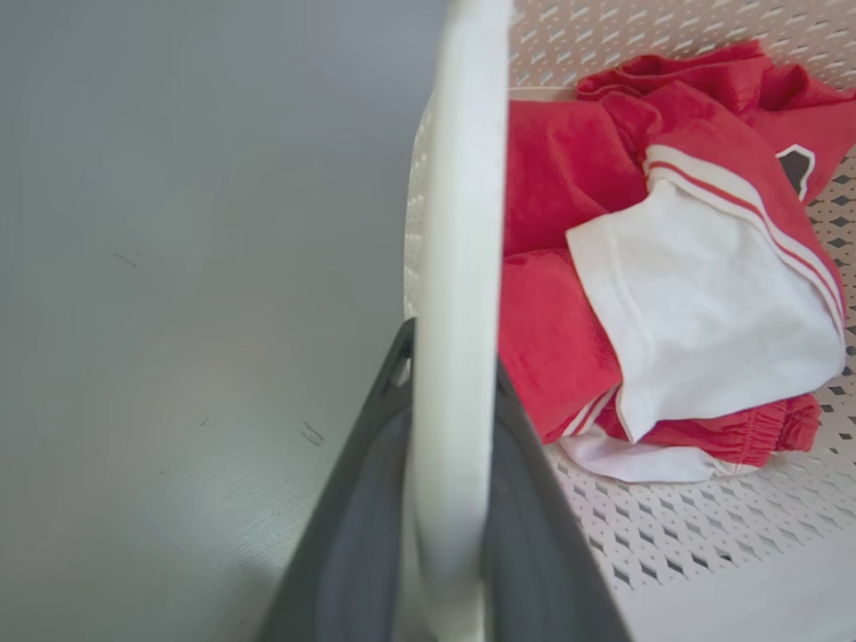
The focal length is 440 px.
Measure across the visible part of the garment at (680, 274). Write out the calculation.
Actual size ≈ 15.8 cm
Endpoints: (672, 446), (692, 59)
Size in pixels = √((692 - 672)² + (446 - 59)²) = 388 px
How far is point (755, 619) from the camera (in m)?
0.124
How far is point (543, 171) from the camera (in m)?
0.157
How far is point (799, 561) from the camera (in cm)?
14.9
